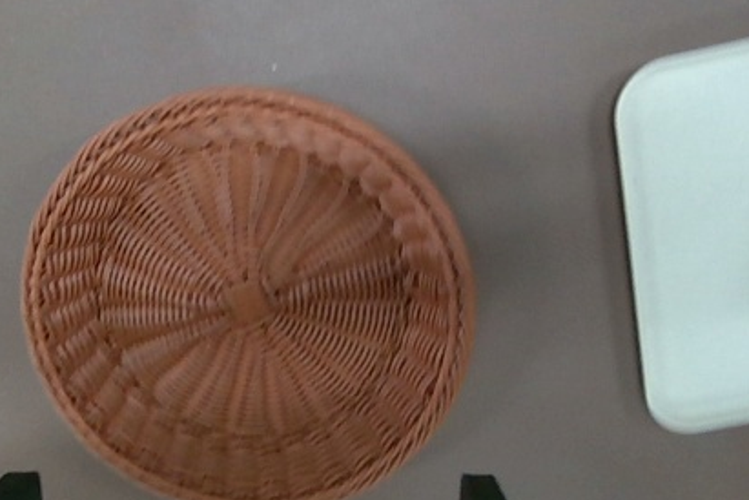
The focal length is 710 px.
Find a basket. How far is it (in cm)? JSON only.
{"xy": [250, 292], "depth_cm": 49.5}
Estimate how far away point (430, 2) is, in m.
0.45
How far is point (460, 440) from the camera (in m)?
0.53
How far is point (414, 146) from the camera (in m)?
0.48
